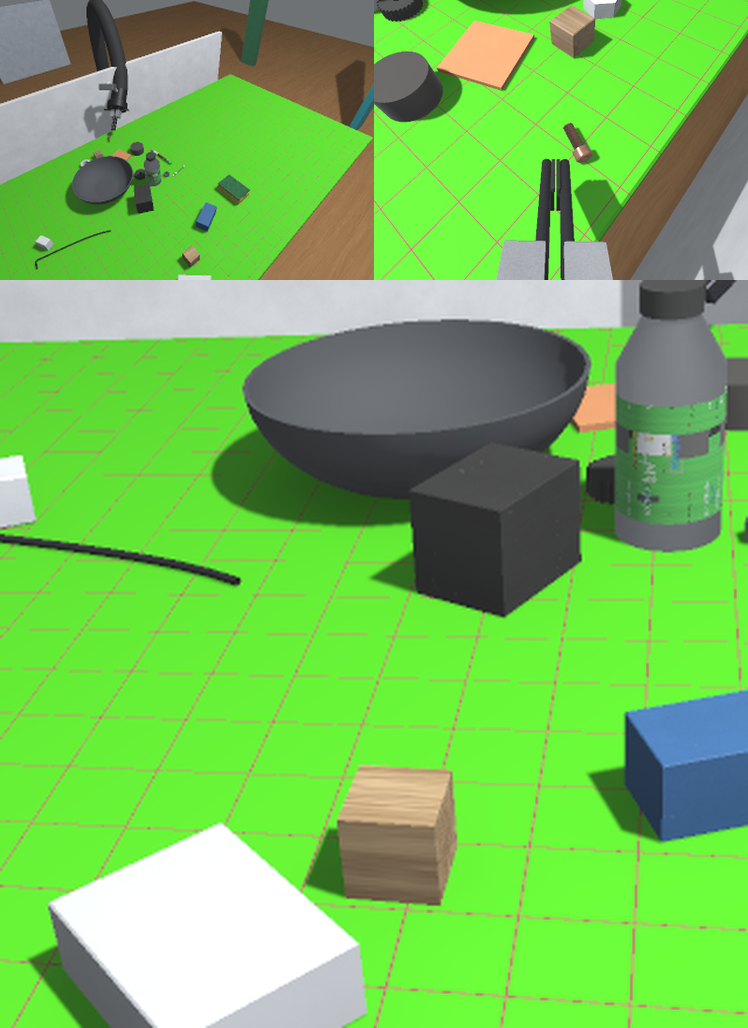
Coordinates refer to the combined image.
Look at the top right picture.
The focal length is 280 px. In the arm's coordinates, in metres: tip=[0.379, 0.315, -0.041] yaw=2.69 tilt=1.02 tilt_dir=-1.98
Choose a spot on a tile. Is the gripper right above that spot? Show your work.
Tile: pixel (486, 54)
Going straight down, the gripper lands at: (559, 187)
Gap right in the image ≈ -0.064 m
Gap up in the image ≈ 0.120 m
Image right, in the arm's axes = (cos(yaw), sin(yaw)) = (cos(2.69), sin(2.69)) = (-0.900, 0.436)
Image up, in the arm's axes = (-sin(yaw), cos(yaw)) = (-0.436, -0.900)
Move = gap right · image right + gap up · image up = -0.064 · (-0.900, 0.436) + 0.120 · (-0.436, -0.900) = (0.005, -0.136) m
New position = tip + move = (0.379, 0.315) + (0.005, -0.136) = (0.384, 0.179) m
Distance to move = √(0.005² + (-0.136)²) = 0.136 m
Lined up (within 0.02 m)? 0.136 ≥ 0.02, so no
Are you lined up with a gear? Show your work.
Gear: pixel (399, 4)
Going straight down, the gripper lands at: (559, 187)
Gap right in the image ≈ -0.163 m
Gap up in the image ≈ 0.190 m
Image right, in the arm's axes = (cos(yaw), sin(yaw)) = (cos(2.69), sin(2.69)) = (-0.900, 0.436)
Image up, in the arm's axes = (-sin(yaw), cos(yaw)) = (-0.436, -0.900)
Move = gap right · image right + gap up · image up = -0.163 · (-0.900, 0.436) + 0.190 · (-0.436, -0.900) = (0.064, -0.242) m
New position = tip + move = (0.379, 0.315) + (0.064, -0.242) = (0.443, 0.073) m
Distance to move = √(0.064² + (-0.242)²) = 0.250 m
Lined up (within 0.02 m)? 0.250 ≥ 0.02, so no
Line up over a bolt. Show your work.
Bolt: pixel (575, 140)
Going straight down, the gripper lands at: (559, 187)
Gap right in the image ≈ 0.012 m
Gap up in the image ≈ 0.030 m
Image right, in the arm's axes = (cos(yaw), sin(yaw)) = (cos(2.69), sin(2.69)) = (-0.900, 0.436)
Image up, in the arm's axes = (-sin(yaw), cos(yaw)) = (-0.436, -0.900)
Move = gap right · image right + gap up · image up = 0.012 · (-0.900, 0.436) + 0.030 · (-0.436, -0.900) = (-0.024, -0.022) m
New position = tip + move = (0.379, 0.315) + (-0.024, -0.022) = (0.355, 0.293) m
Distance to move = √((-0.024)² + (-0.022)²) = 0.033 m
Lined up before moving (within 0.02 m)? 0.033 ≥ 0.02, so no
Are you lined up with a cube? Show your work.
Cube: pixel (572, 31)
Going straight down, the gripper lands at: (559, 187)
Gap right in the image ≈ 0.013 m
Gap up in the image ≈ 0.120 m
Image right, in the arm's axes = (cos(yaw), sin(yaw)) = (cos(2.69), sin(2.69)) = (-0.900, 0.436)
Image up, in the arm's axes = (-sin(yaw), cos(yaw)) = (-0.436, -0.900)
Move = gap right · image right + gap up · image up = 0.013 · (-0.900, 0.436) + 0.120 · (-0.436, -0.900) = (-0.064, -0.102) m
New position = tip + move = (0.379, 0.315) + (-0.064, -0.102) = (0.315, 0.213) m
Distance to move = √((-0.064)² + (-0.102)²) = 0.120 m
Lined up (within 0.02 m)? 0.120 ≥ 0.02, so no
